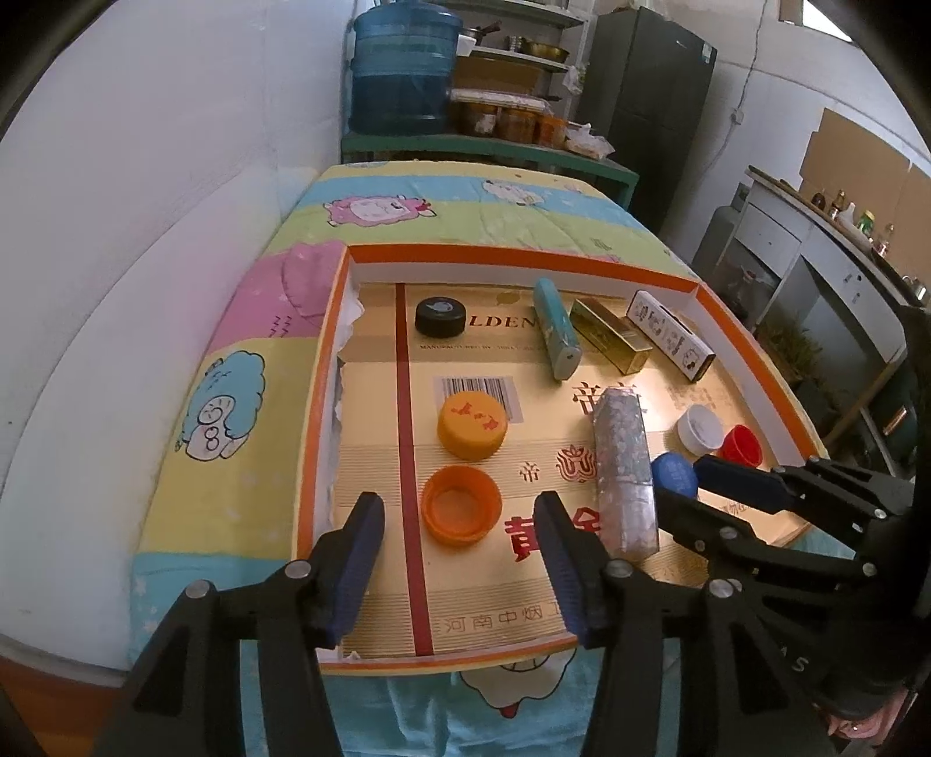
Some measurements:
**Question:** How far should the jaws open to grab the yellow-orange cap @ (x=473, y=418)?
1) 1.6 centimeters 2) 5.0 centimeters 3) 2.9 centimeters
**Answer:** 3) 2.9 centimeters

**Question:** Next: the yellow-orange cap @ (x=473, y=418) or the black cap @ (x=441, y=316), which is closer to the camera?
1) the black cap 2) the yellow-orange cap
**Answer:** 2) the yellow-orange cap

**Question:** To grasp the black cap @ (x=441, y=316), what opening width is needed?
1) 13.5 centimeters 2) 2.9 centimeters 3) 6.2 centimeters 4) 1.3 centimeters
**Answer:** 2) 2.9 centimeters

**Question:** I'd like to know the width of the orange cap @ (x=460, y=500).
1) 3.2 centimeters 2) 5.2 centimeters 3) 8.5 centimeters 4) 1.9 centimeters
**Answer:** 1) 3.2 centimeters

